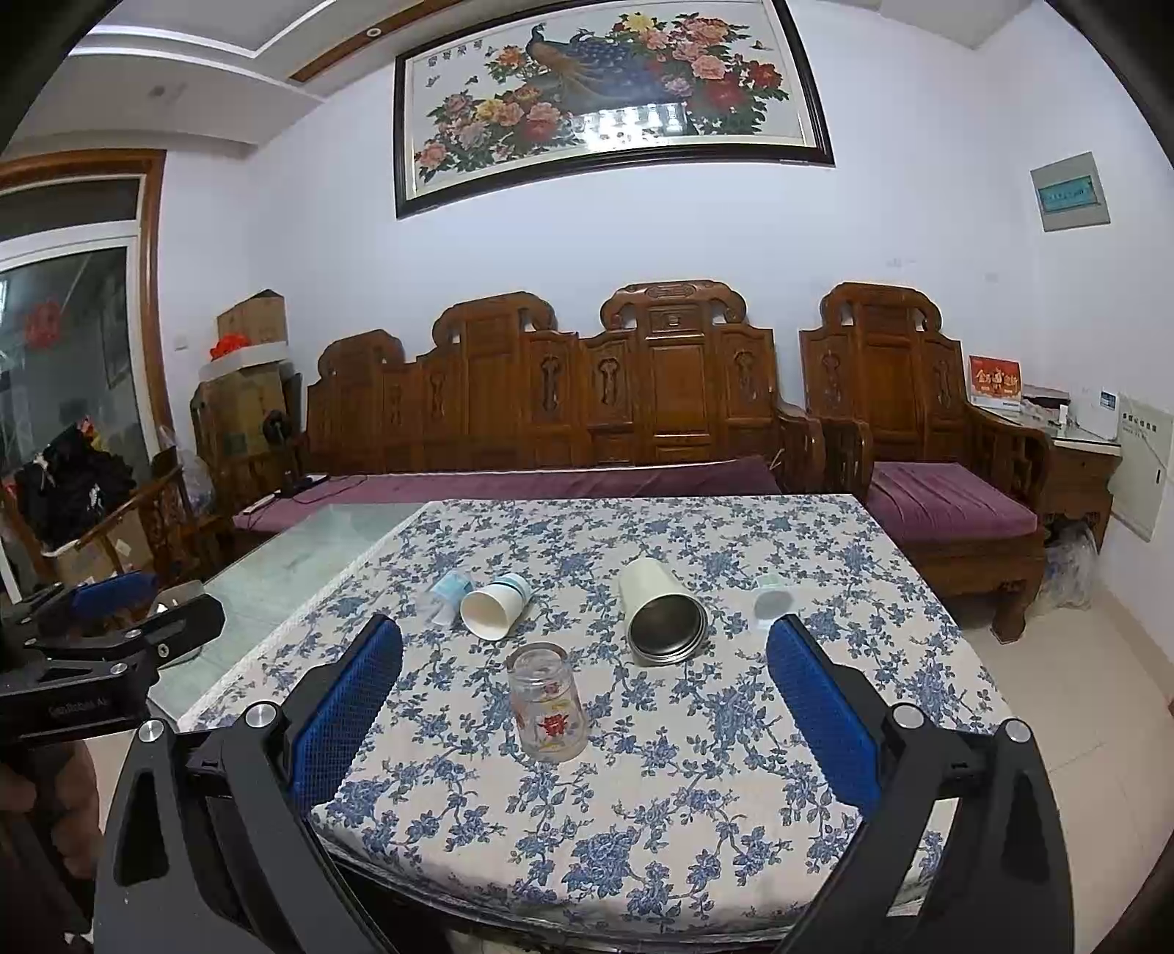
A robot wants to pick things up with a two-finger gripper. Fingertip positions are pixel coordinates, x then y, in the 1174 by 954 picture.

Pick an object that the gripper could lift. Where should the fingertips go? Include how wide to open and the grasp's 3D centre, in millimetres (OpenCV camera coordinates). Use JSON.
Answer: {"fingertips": [[499, 699], [586, 682]], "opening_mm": 77, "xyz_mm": [-36, 170, 363]}

